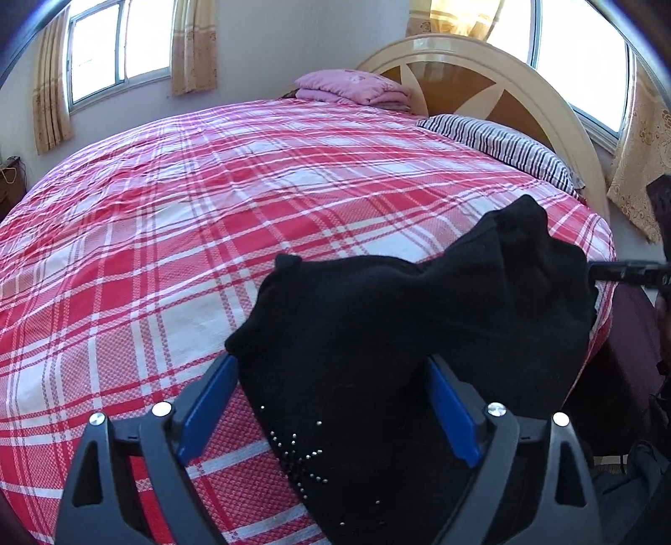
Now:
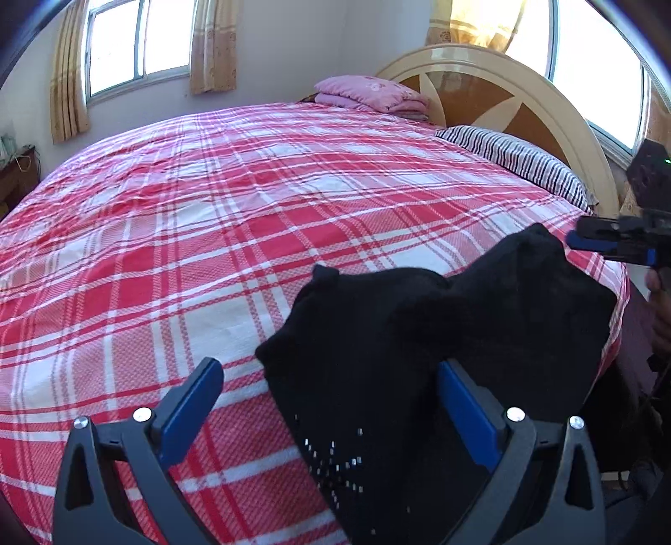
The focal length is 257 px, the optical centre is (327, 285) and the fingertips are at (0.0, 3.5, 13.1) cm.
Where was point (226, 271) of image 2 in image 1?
[201, 268]
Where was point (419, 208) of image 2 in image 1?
[395, 196]
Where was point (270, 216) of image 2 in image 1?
[245, 213]
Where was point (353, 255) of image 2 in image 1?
[326, 245]
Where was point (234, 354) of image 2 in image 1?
[208, 348]
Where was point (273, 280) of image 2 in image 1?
[245, 274]
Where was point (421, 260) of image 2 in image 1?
[395, 247]
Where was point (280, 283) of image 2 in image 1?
[252, 277]
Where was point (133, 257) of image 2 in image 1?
[115, 261]
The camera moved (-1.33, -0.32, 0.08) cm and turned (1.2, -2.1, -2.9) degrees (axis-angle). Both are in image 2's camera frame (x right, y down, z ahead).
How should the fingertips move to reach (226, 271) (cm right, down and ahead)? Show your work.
Same point in image 1: (201, 268)
Lens distortion: too large to triangulate
Depth by eye ≈ 18.6 cm
Right of the camera ≈ -7.8 cm
Down from the camera ≈ -1.1 cm
Offset = (right, down, depth) - fingertips = (-7.8, -1.1, 18.6) - (0.0, 3.5, 13.1) = (-7.8, -4.6, 5.5) cm
Between the fingers? no
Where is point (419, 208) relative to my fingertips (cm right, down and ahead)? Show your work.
Same point in image 1: (395, 196)
Lens distortion: too large to triangulate
Depth by eye ≈ 27.7 cm
Right of the camera ≈ 10.6 cm
Down from the camera ≈ -9.1 cm
Offset = (right, down, depth) - fingertips = (10.6, -9.1, 27.7) - (0.0, 3.5, 13.1) = (10.6, -12.6, 14.6) cm
Between the fingers? no
